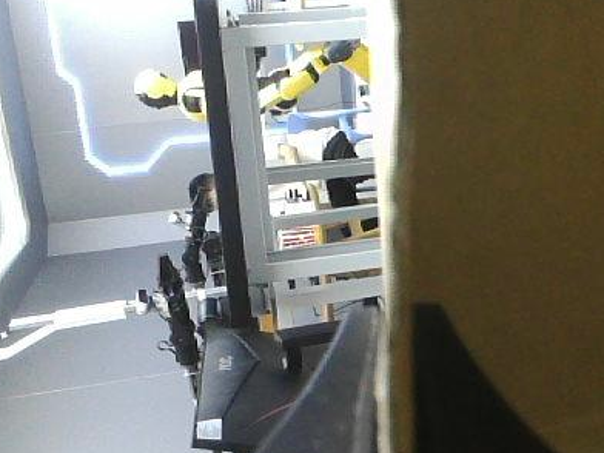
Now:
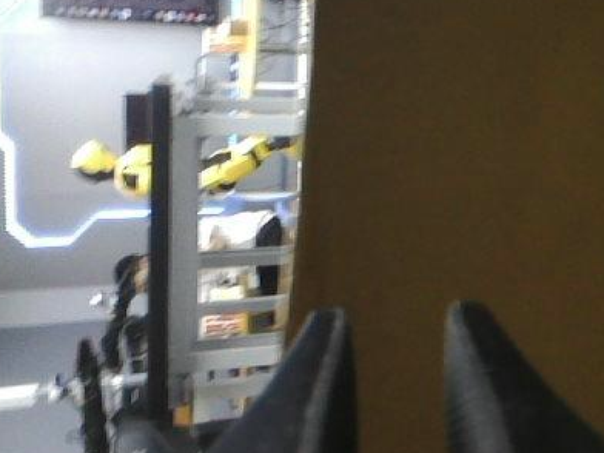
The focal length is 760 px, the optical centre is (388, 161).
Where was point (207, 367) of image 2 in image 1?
[286, 276]
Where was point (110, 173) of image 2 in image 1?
[173, 97]
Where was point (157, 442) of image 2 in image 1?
[244, 349]
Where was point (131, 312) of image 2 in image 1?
[208, 228]
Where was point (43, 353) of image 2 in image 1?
[130, 272]
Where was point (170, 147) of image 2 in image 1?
[221, 63]
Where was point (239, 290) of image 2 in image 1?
[311, 203]
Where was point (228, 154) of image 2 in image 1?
[287, 71]
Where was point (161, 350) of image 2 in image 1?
[237, 262]
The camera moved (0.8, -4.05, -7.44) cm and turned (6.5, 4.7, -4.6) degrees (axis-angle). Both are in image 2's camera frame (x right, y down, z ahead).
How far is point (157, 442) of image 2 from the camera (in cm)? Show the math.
Same point in image 1: (244, 349)
Lens distortion: small
Corrected for the turn = (244, 349) rotated by (-6.5, -4.7, 4.6) degrees = (153, 433)
Parallax in y = 433 − 442 = -9 px, too small to triangulate
Depth by eye ≈ 173.8 cm
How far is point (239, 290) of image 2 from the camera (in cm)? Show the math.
Same point in image 1: (311, 203)
Lens distortion: small
Corrected for the turn = (311, 203) rotated by (-6.5, -4.7, 4.6) degrees = (239, 282)
Parallax in y = 282 − 290 = -8 px, too small to triangulate
Depth by eye ≈ 343.1 cm
